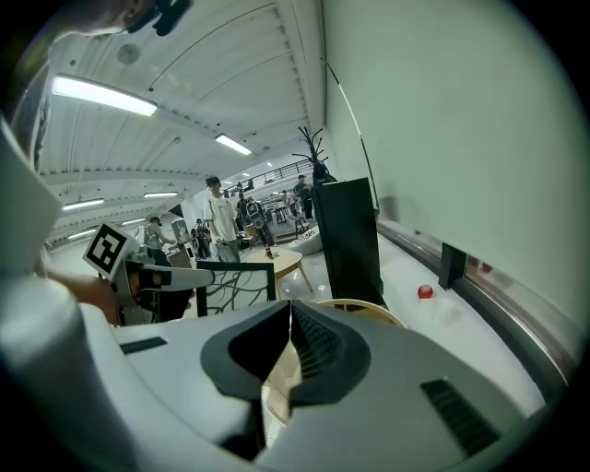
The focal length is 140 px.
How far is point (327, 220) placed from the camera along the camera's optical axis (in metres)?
0.91

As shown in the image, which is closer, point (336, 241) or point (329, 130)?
point (336, 241)

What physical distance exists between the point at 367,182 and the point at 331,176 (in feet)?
1.89

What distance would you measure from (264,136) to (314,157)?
102.10 inches

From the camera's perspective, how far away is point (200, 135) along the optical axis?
211.0 cm

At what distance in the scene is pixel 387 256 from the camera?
107.4cm

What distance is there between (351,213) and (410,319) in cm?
70.7

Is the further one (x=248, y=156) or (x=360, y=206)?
(x=248, y=156)

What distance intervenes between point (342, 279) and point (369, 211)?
539 mm

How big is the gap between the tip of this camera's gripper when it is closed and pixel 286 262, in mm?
1370

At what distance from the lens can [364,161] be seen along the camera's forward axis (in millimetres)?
1262

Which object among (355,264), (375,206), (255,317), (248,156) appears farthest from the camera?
(248,156)

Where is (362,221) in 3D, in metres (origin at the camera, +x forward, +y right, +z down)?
(0.880, 0.470, -0.096)

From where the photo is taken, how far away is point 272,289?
0.27m

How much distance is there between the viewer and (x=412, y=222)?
0.72m

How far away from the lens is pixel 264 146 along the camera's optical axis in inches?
137.63

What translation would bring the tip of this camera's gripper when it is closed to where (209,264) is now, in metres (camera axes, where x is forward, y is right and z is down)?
(0.114, -0.138, -0.004)

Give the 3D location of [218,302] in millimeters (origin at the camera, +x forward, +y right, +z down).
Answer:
(212, -128, 116)

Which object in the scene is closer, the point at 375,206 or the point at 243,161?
the point at 375,206

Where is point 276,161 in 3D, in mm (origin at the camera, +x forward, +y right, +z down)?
(4409, -570, -2525)

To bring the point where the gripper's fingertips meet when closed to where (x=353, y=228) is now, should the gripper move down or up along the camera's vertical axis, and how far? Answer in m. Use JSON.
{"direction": "up", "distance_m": 0.106}

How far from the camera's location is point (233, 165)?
4.07m

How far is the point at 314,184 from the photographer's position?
1305mm

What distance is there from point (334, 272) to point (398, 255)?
60.1 cm

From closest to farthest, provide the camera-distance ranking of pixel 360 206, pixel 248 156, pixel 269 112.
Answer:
pixel 360 206 < pixel 269 112 < pixel 248 156

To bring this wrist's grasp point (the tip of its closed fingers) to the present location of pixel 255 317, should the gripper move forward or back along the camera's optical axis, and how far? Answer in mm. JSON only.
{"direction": "back", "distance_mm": 34}

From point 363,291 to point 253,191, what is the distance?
14.414 feet
